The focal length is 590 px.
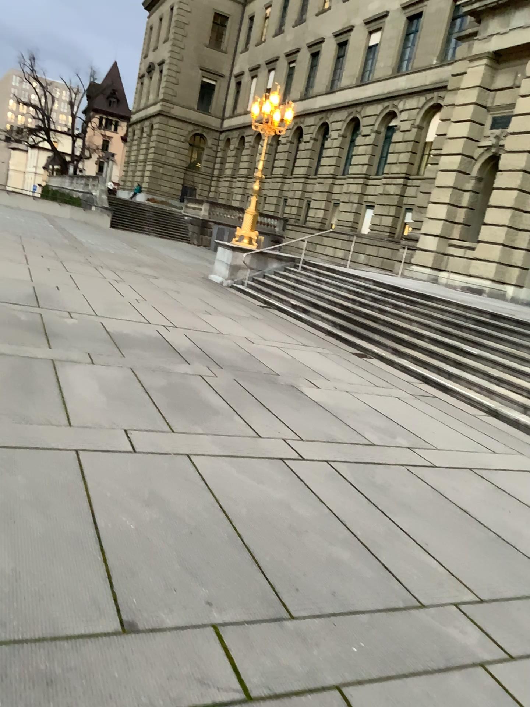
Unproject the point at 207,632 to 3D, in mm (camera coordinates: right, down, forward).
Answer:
(-229, 1148, 2348)

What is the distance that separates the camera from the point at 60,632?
2174 mm

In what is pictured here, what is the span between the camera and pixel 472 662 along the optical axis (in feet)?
8.30

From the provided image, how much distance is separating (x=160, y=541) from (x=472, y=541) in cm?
206

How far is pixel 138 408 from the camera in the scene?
4730 mm

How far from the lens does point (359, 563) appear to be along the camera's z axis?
3154 millimetres

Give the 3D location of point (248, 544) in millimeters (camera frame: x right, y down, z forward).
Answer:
(-82, 1041, 3078)

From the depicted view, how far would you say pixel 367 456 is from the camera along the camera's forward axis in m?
4.93

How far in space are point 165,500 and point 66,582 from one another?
3.10 feet

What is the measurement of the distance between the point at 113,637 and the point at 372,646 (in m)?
1.09

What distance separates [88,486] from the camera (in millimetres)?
3295

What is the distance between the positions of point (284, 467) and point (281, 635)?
6.19ft

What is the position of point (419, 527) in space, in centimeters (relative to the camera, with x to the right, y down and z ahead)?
(100, 117, 378)

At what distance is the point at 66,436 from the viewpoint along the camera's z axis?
12.8ft

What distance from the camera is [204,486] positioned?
3662 millimetres

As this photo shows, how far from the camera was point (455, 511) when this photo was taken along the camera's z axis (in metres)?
4.20

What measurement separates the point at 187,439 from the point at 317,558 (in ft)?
5.23
